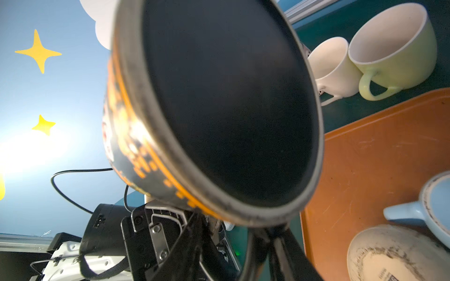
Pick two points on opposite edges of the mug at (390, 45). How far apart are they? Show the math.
Actual size ≈ 11.9 cm
Endpoints: (379, 13), (406, 88)
Size in the image = √((406 − 379)² + (88 − 13)²) = 80 px
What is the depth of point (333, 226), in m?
0.278
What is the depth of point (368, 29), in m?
0.248
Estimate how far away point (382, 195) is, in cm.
23.9
